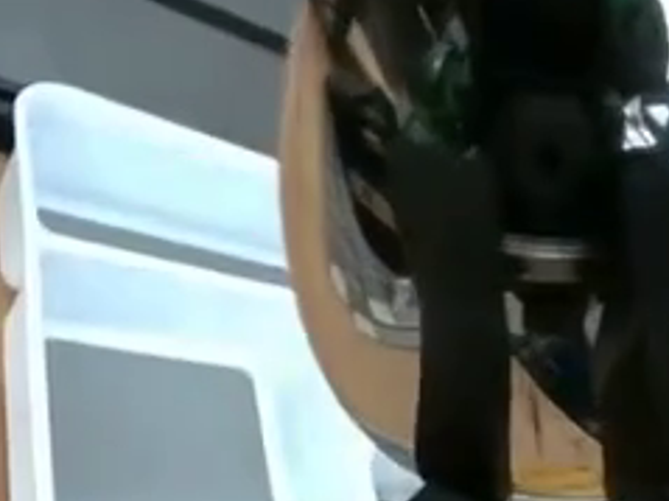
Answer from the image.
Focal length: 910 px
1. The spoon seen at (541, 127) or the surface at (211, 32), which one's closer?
The spoon seen at (541, 127).
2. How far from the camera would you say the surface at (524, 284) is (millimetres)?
Around 89mm.
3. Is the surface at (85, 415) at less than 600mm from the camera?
Yep.
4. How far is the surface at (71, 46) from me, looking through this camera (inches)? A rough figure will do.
Around 64in.
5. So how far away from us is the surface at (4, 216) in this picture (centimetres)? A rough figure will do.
Around 33cm.
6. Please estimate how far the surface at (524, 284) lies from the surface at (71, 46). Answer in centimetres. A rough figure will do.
Around 163cm.
